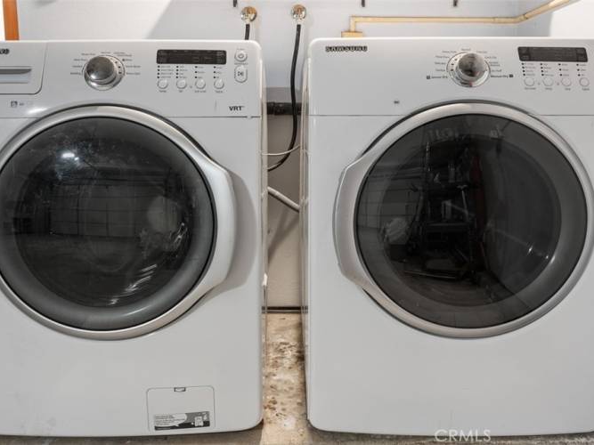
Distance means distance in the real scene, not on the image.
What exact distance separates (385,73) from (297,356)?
0.86m

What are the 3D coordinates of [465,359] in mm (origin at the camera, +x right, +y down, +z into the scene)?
(356, 290, 934)

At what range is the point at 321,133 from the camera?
0.89 meters

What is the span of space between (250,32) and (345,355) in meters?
1.21

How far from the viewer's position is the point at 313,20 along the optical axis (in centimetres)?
160

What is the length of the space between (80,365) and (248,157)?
0.57 m

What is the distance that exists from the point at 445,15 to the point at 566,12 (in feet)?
1.29

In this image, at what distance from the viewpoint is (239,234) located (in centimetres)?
91

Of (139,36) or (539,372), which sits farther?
(139,36)

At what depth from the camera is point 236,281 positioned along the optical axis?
2.99 feet

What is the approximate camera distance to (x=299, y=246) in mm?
1632

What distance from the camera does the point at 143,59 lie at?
0.89 m

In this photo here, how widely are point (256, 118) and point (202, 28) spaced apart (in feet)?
2.93

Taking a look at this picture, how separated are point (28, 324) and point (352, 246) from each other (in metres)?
0.70

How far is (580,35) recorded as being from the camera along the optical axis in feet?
4.32

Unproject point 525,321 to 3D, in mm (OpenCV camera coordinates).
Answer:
(481, 209, 931)

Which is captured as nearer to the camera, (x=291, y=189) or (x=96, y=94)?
(x=96, y=94)

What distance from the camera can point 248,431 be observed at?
3.27 ft

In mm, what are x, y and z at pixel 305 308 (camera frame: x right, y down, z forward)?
(21, 214, 1085)

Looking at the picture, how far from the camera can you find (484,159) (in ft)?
2.95
